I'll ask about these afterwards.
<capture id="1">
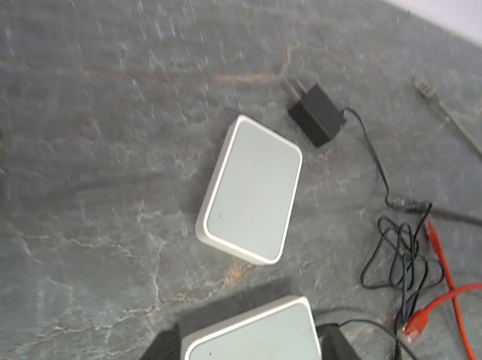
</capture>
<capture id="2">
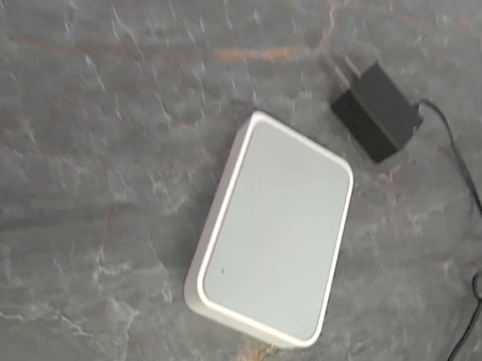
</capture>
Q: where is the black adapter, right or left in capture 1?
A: right
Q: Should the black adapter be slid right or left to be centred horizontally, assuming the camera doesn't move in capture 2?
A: left
